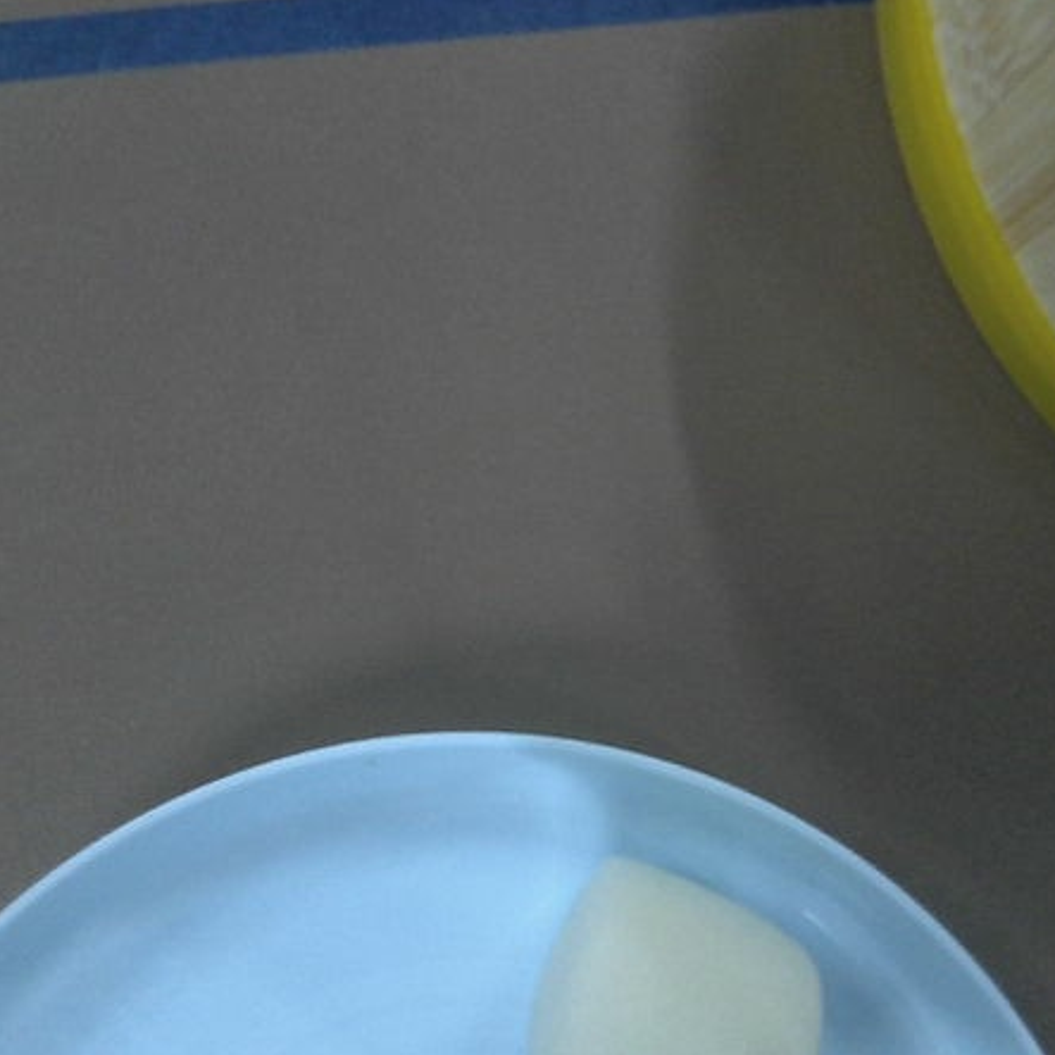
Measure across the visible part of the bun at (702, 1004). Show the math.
Physical size ≈ 3.5 cm
Endpoints: (539, 995), (822, 1012)
Size in the image = √((822 - 539)² + (1012 - 995)²) = 284 px
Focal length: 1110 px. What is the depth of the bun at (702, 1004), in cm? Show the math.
Distance from the camera = focal length · physical size / size in the image = 1110 · 3.5 / 284 = 13.7 cm
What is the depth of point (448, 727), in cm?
17.2
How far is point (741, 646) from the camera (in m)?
0.173
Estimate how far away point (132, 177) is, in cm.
17.3
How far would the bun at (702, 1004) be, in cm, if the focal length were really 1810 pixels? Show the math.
Distance from the camera = focal length · physical size / size in the image = 1810 · 3.5 / 284 = 22.3 cm
